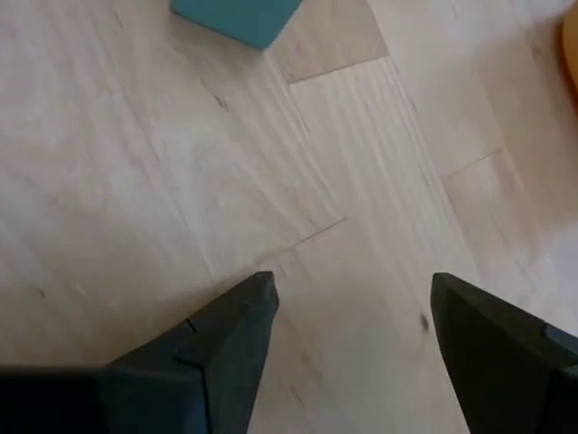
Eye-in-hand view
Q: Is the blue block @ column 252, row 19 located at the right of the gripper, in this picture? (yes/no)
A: no
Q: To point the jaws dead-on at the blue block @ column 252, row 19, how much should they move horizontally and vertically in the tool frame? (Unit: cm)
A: 2.8 to the left and 7.0 up
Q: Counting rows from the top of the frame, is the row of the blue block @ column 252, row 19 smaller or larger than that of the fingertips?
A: smaller
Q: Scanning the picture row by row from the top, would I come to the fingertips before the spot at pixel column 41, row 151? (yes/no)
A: no
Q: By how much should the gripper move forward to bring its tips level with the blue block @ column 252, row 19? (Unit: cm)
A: 2.5
